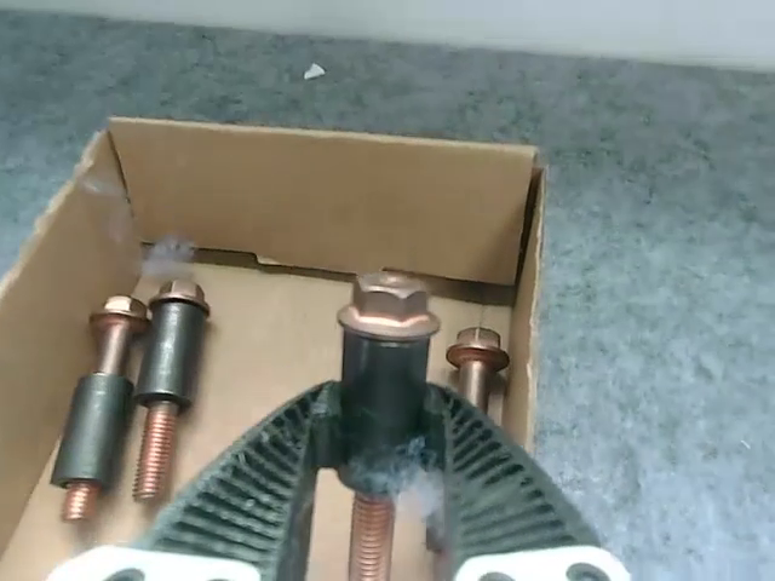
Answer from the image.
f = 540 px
### If the copper-coloured flanged hex-head bolt at (178, 308) were pushed to the left in the image, would it end up nearer the photo's centre?
no

### Would the copper-coloured flanged hex-head bolt at (178, 308) have to move leftward in the picture to reach its centre?
no

